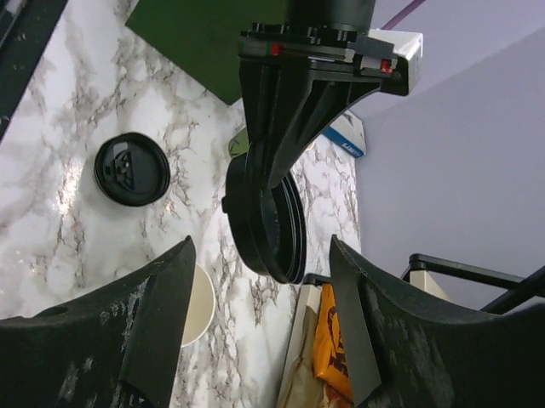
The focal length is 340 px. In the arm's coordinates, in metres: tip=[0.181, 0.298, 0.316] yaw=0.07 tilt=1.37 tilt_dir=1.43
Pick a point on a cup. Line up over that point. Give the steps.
Cup: pixel (201, 308)
Spot straight below the gripper: (54, 308)
Offset right in the image ≈ 0.112 m
Offset up in the image ≈ 0.001 m
Image right, in the arm's axes = (cos(yaw), sin(yaw)) = (cos(0.07), sin(0.07)) = (0.998, 0.070)
Image up, in the arm's axes = (-sin(yaw), cos(yaw)) = (-0.070, 0.998)
Move = offset right × image right + offset up × image up = 0.112 × (0.998, 0.070) + 0.001 × (-0.070, 0.998) = (0.112, 0.009) m
Goal = tip + move = (0.181, 0.298) + (0.112, 0.009) = (0.293, 0.307) m
Length of the move = √(0.112² + 0.009²) = 0.112 m
Already lined up (within 0.02 m)? 0.112 ≥ 0.02, so no
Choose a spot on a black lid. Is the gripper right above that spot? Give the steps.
Black lid: pixel (131, 165)
Spot straight below the gripper: (54, 308)
Offset right in the image ≈ 0.039 m
Offset up in the image ≈ 0.176 m
Image right, in the arm's axes = (cos(yaw), sin(yaw)) = (cos(0.07), sin(0.07)) = (0.998, 0.070)
Image up, in the arm's axes = (-sin(yaw), cos(yaw)) = (-0.070, 0.998)
Move = offset right × image right + offset up × image up = 0.039 × (0.998, 0.070) + 0.176 × (-0.070, 0.998) = (0.027, 0.178) m
Goal = tip + move = (0.181, 0.298) + (0.027, 0.178) = (0.208, 0.476) m
Length of the move = √(0.027² + 0.178²) = 0.180 m
Lined up (within 0.02 m)? 0.180 ≥ 0.02, so no
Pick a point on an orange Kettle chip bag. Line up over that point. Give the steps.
Orange Kettle chip bag: pixel (328, 350)
Spot straight below the gripper: (54, 308)
Offset right in the image ≈ 0.365 m
Offset up in the image ≈ -0.042 m
Image right, in the arm's axes = (cos(yaw), sin(yaw)) = (cos(0.07), sin(0.07)) = (0.998, 0.070)
Image up, in the arm's axes = (-sin(yaw), cos(yaw)) = (-0.070, 0.998)
Move = offset right × image right + offset up × image up = 0.365 × (0.998, 0.070) + (-0.042) × (-0.070, 0.998) = (0.367, -0.016) m
Goal = tip + move = (0.181, 0.298) + (0.367, -0.016) = (0.548, 0.282) m
Length of the move = √(0.367² + (-0.016)²) = 0.367 m
Already lined up (within 0.02 m)? 0.367 ≥ 0.02, so no
